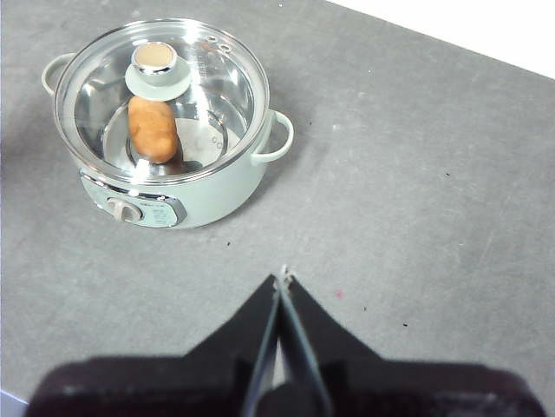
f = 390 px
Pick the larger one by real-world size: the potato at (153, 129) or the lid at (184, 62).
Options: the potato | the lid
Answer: the lid
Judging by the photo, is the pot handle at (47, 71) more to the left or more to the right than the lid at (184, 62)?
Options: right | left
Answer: left
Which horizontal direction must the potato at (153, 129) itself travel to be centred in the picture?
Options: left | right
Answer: right
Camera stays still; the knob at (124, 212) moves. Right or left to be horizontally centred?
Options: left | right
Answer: right
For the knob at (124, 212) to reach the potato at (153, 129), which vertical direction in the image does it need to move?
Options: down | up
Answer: up
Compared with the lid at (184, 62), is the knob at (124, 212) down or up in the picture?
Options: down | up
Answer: down
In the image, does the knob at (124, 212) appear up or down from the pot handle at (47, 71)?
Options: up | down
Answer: down
